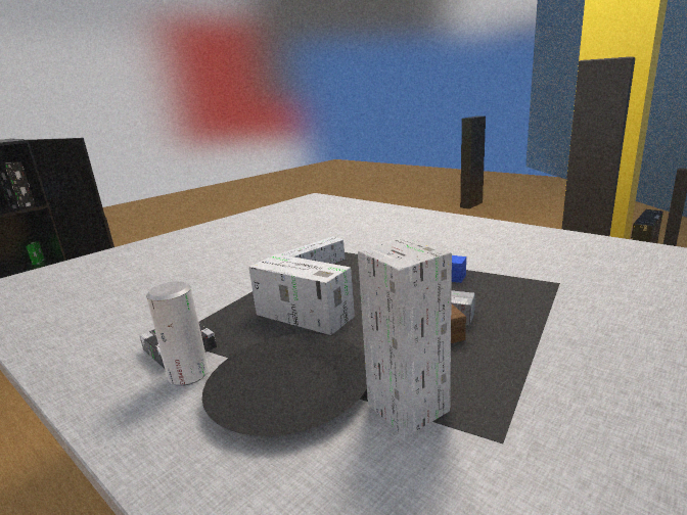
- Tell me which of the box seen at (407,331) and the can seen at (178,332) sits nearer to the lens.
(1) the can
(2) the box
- 2
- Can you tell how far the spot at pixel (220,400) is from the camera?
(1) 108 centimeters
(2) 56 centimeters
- 2
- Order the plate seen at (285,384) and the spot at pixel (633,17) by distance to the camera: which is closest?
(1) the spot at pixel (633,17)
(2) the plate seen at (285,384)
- 2
